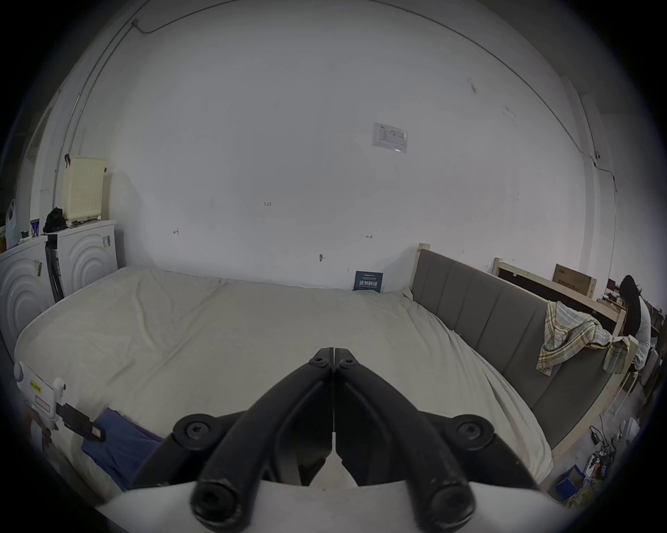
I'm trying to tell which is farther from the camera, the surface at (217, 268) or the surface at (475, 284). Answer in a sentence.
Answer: As for the surface at (217, 268) and the surface at (475, 284), the farther away is the surface at (217, 268).
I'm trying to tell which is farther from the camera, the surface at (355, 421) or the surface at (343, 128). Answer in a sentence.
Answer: As for the surface at (355, 421) and the surface at (343, 128), the farther away is the surface at (343, 128).
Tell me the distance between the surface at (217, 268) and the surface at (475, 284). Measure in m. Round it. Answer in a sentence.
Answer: From the surface at (217, 268) to the surface at (475, 284) it is 1.36 metres.
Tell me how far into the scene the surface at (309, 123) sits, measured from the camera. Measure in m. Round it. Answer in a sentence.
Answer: Relative to the camera, the surface at (309, 123) sits at a depth of 0.95 metres.
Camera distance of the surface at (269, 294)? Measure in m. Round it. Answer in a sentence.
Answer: The distance from the camera to the surface at (269, 294) is 0.96 metres.
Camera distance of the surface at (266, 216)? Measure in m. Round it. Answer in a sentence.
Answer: The surface at (266, 216) sits 1.07 metres from the camera.
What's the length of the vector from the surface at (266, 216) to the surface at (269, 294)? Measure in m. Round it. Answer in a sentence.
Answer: Between the surface at (266, 216) and the surface at (269, 294), the distance is 0.44 metres.
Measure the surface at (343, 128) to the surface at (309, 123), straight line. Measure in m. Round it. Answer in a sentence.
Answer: The direct distance between the surface at (343, 128) and the surface at (309, 123) works out to 0.20 metres.
